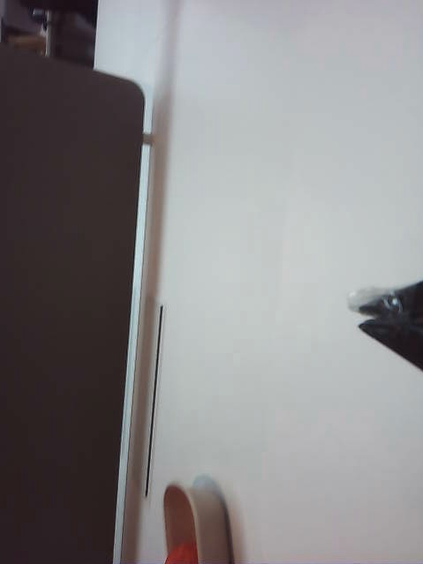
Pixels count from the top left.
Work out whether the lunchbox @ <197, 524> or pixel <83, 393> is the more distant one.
I'd go with pixel <83, 393>.
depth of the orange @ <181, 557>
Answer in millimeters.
I'd say 491 millimeters.
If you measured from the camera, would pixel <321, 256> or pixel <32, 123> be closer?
The nearer one is pixel <321, 256>.
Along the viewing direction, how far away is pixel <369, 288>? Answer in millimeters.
The camera is 318 millimeters from pixel <369, 288>.
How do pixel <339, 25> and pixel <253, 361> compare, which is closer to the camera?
Pixel <339, 25>, I think.
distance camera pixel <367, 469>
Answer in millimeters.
314 millimeters from the camera.
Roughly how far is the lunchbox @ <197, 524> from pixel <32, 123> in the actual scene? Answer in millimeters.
It's about 677 millimeters.
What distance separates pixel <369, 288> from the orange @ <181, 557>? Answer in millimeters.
I get 404 millimeters.
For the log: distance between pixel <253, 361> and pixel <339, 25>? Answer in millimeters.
Roughly 343 millimeters.
